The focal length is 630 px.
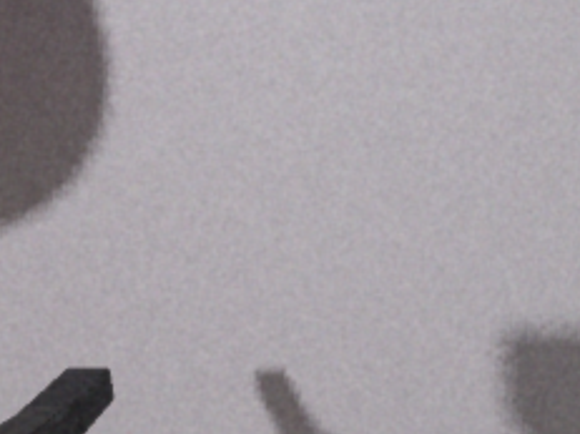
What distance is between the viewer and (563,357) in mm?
177

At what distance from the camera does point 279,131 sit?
0.571 ft

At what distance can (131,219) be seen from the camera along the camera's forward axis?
0.619 ft

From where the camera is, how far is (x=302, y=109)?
6.73 inches
